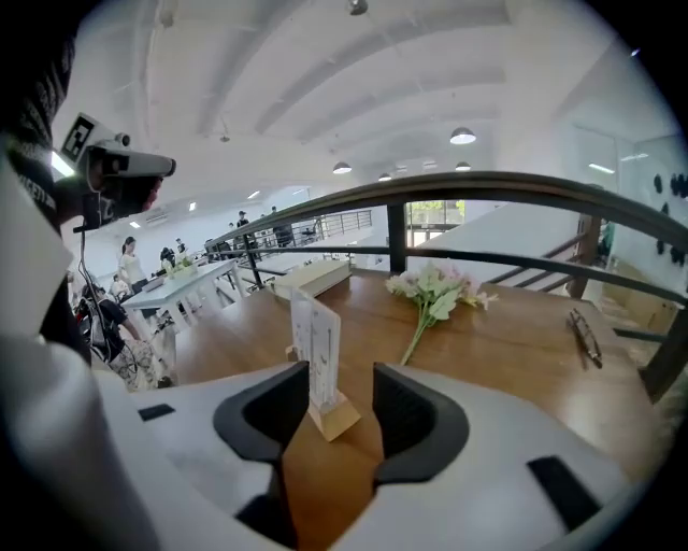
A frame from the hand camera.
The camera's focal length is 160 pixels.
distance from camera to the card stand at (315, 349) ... 13 cm
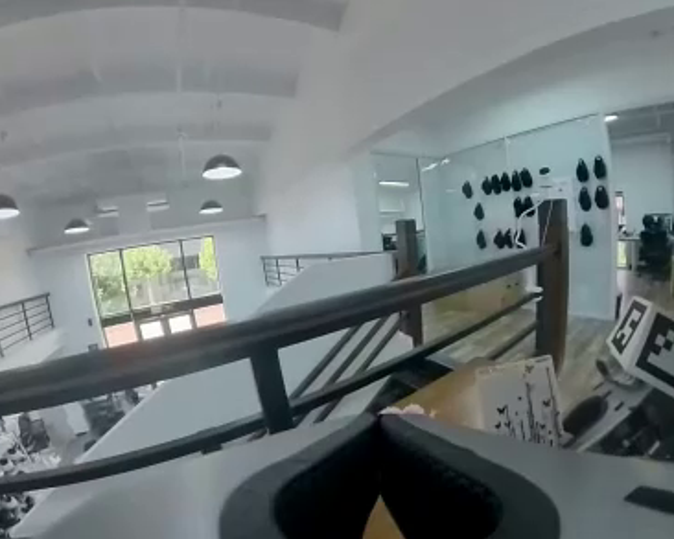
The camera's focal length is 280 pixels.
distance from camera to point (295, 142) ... 433 cm
